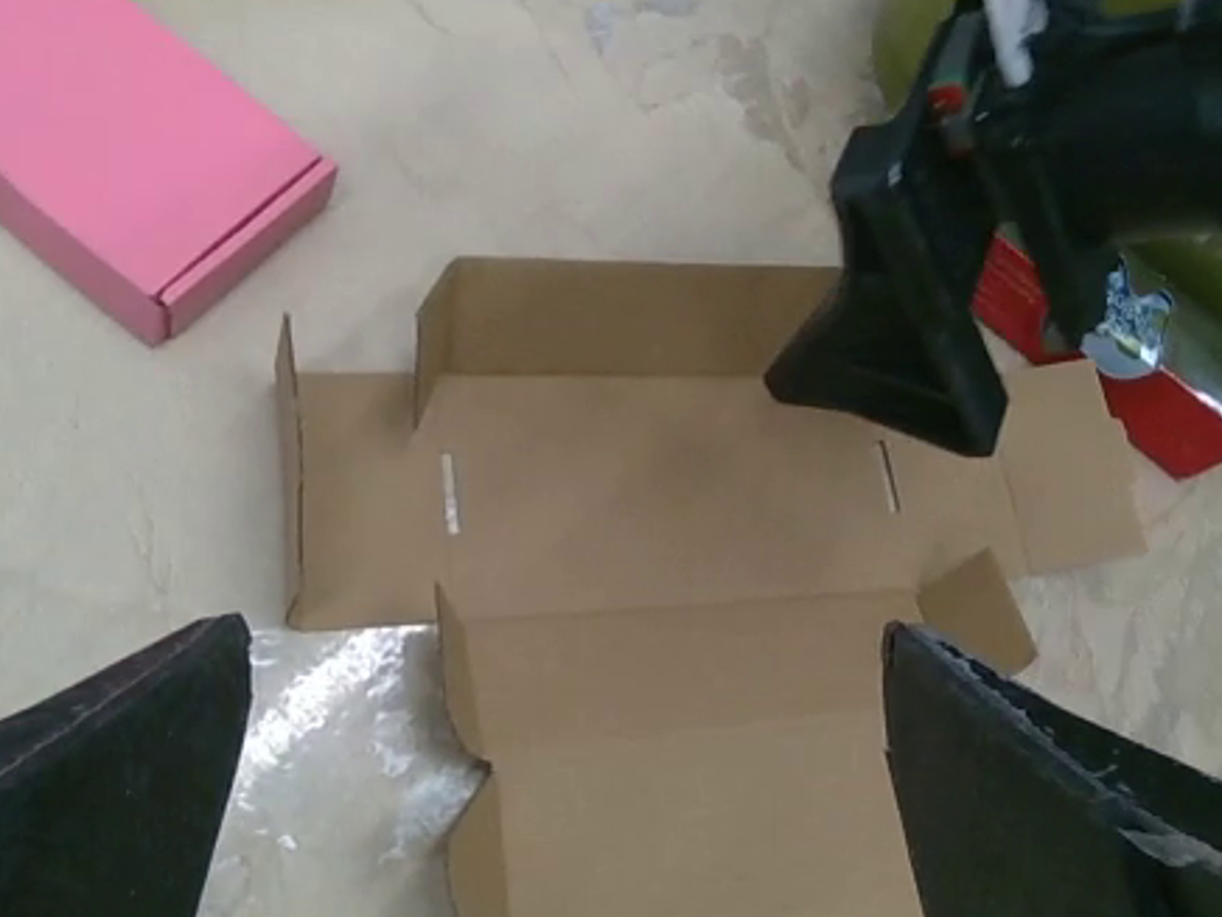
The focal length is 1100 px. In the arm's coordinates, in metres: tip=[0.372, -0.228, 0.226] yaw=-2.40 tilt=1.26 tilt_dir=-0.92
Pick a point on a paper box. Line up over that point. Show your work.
Paper box: pixel (662, 562)
Where the gripper would land: (395, 805)
Error right in the picture ≈ 0.089 m
Error up in the picture ≈ 0.087 m
Picture right, in the arm's axes = (cos(yaw), sin(yaw)) = (cos(-2.40), sin(-2.40)) = (-0.737, -0.675)
Picture up, in the arm's axes = (-sin(yaw), cos(yaw)) = (0.675, -0.737)
Move = error right × picture right + error up × picture up = 0.089 × (-0.737, -0.675) + 0.087 × (0.675, -0.737) = (-0.007, -0.124) m
New position = tip + move = (0.372, -0.228) + (-0.007, -0.124) = (0.365, -0.352) m
Distance to move = √((-0.007)² + (-0.124)²) = 0.124 m
Already lined up (within 0.02 m)? 0.124 ≥ 0.02, so no
